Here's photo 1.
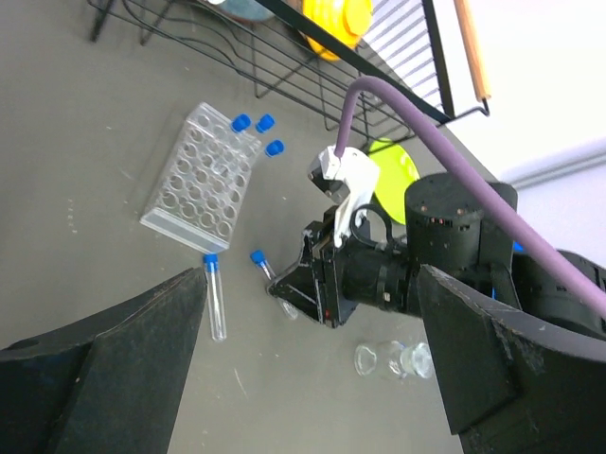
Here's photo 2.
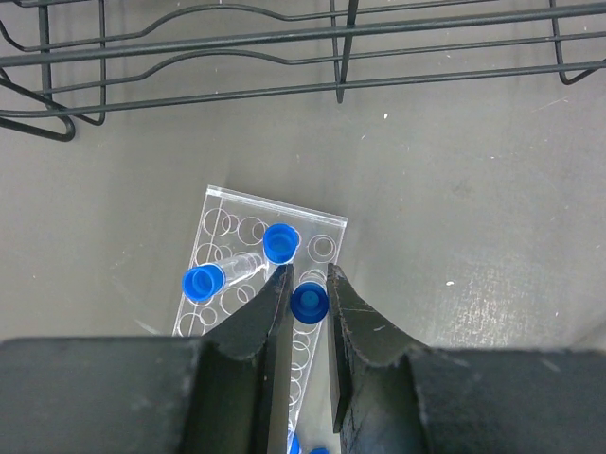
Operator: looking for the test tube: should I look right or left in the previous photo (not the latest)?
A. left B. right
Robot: A
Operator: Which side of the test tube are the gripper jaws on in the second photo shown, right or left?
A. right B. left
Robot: A
